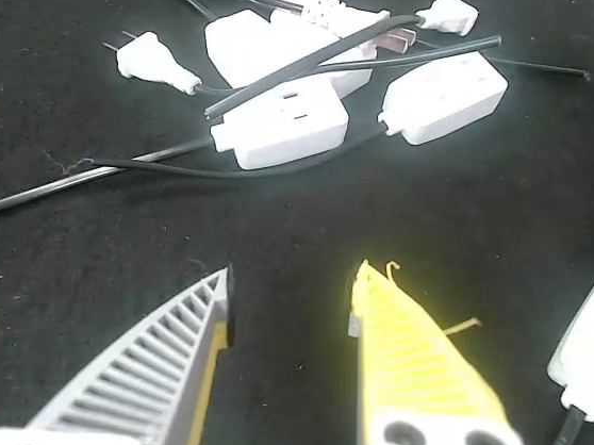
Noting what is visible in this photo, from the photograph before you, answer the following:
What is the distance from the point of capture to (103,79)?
225 mm

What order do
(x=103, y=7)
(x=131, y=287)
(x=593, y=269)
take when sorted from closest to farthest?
(x=131, y=287)
(x=593, y=269)
(x=103, y=7)

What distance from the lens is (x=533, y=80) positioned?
0.822ft

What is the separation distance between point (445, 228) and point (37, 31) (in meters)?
0.217

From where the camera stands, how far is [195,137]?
0.213 m

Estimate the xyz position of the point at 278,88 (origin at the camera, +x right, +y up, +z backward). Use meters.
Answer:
(-0.008, 0.057, -0.205)

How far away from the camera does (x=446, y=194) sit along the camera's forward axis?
0.211m

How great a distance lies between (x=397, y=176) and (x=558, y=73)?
11.4 centimetres

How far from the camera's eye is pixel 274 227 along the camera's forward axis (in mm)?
195

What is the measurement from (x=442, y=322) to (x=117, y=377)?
0.130 meters

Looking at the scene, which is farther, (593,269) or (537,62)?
(537,62)

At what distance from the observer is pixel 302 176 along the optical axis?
20.9 cm

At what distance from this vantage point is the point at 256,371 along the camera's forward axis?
16.8 centimetres

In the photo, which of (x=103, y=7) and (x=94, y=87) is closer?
(x=94, y=87)

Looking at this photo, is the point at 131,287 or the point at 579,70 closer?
the point at 131,287

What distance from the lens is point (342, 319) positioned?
18.0 centimetres

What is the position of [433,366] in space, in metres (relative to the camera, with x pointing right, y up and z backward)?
(0.025, -0.026, -0.090)

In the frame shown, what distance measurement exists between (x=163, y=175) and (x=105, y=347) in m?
0.073

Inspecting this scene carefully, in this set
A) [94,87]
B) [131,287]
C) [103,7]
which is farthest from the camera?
[103,7]

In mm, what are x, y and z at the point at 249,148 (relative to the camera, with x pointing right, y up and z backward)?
(-19, 30, -197)

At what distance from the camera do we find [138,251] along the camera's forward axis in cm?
18.4

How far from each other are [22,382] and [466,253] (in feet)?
0.551

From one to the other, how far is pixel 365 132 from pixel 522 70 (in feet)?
0.324
